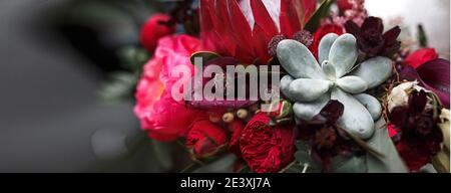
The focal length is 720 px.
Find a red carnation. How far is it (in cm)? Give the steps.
Position in the image: (267, 145)
Edge pixels: (248, 123), (284, 166)
Size in pixels = √((284 - 248)² + (166 - 123)²) = 56 px
True size ≈ 4.6 cm
Distance from the camera = focal length · true size / size in pixels = 720 · 4.6 / 56 = 59.1 cm
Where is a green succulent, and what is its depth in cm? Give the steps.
Position in the image: (334, 81)
Edge pixels: (277, 52), (381, 108)
Size in pixels = √((381 - 277)² + (108 - 52)²) = 118 px
True size ≈ 9.3 cm
Distance from the camera = focal length · true size / size in pixels = 720 · 9.3 / 118 = 56.7 cm
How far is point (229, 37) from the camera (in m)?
0.610
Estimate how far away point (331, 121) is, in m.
0.539
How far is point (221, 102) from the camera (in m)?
0.601
